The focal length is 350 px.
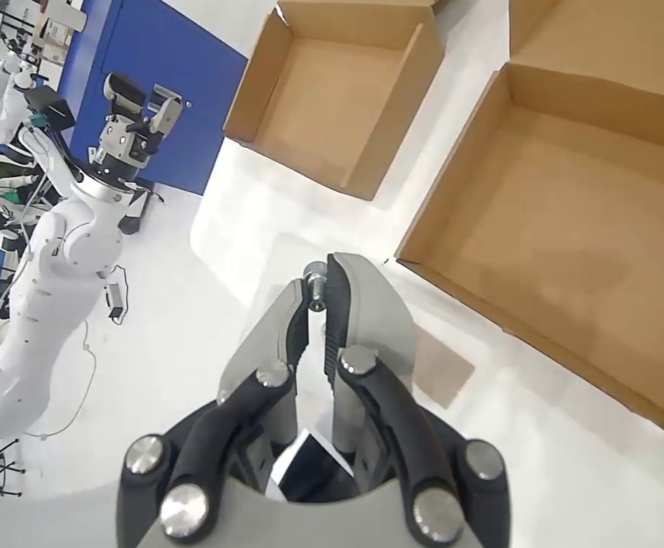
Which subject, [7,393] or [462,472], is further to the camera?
[7,393]

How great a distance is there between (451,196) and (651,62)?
0.615ft

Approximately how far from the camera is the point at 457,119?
424mm

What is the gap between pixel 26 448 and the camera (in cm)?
340.1

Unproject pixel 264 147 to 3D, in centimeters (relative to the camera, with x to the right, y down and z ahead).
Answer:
(-11.4, -23.3, 62.2)

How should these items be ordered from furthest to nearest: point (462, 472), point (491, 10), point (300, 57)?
point (300, 57) > point (491, 10) > point (462, 472)

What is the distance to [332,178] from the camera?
522 mm

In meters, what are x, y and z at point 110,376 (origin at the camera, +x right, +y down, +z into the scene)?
(-1.749, 0.816, 2.583)

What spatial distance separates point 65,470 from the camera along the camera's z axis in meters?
2.815

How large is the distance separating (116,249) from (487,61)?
56.5 centimetres

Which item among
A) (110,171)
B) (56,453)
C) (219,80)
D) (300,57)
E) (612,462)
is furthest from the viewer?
(56,453)

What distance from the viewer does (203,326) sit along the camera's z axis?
1995 millimetres

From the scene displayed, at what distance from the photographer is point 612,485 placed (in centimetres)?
30.5

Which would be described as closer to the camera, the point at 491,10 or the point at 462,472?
the point at 462,472

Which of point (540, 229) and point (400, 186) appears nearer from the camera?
point (540, 229)

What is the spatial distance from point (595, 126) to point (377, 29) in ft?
1.000

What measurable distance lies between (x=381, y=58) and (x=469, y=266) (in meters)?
0.332

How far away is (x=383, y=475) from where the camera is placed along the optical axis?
7.3cm

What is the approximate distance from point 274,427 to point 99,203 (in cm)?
52.1

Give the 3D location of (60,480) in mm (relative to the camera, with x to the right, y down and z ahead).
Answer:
(-2506, 1929, 2857)

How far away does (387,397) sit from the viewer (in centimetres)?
7.9

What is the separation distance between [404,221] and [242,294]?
1.051ft

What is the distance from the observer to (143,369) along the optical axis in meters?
2.303
